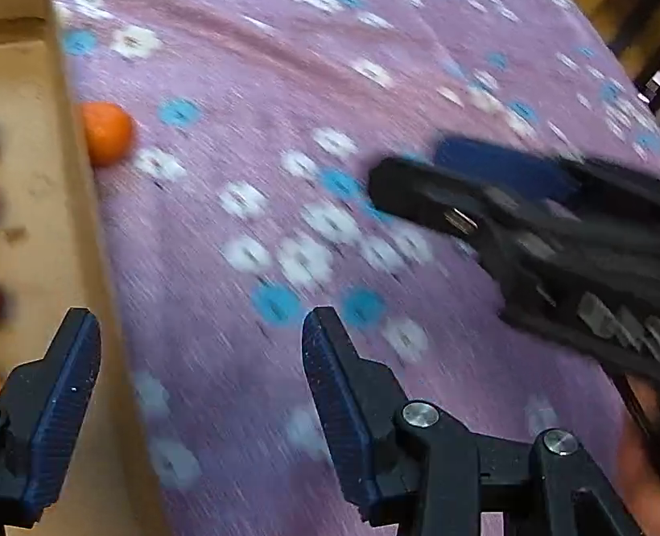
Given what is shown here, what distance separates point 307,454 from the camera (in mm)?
195

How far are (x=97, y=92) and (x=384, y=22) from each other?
242 millimetres

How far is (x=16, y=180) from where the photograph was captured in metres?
0.191

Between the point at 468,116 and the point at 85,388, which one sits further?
the point at 468,116

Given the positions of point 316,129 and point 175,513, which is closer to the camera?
point 175,513

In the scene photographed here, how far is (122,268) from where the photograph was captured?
0.197 metres

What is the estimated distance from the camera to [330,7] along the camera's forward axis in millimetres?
351

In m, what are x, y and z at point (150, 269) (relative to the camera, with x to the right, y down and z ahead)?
(-0.076, 0.001, 0.203)

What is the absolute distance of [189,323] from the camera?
200 millimetres

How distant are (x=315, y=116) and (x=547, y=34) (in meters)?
0.405

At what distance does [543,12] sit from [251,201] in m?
0.537

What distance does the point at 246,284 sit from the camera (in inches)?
8.63

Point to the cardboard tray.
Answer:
(66, 117)

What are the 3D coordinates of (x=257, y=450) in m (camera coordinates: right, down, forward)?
(-0.025, 0.073, 0.188)

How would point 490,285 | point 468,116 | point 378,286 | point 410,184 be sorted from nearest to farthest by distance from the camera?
point 410,184, point 378,286, point 490,285, point 468,116

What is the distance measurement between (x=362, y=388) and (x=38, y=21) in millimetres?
268

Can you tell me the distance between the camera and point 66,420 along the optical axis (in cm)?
8.1

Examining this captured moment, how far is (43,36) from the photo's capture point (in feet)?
0.760
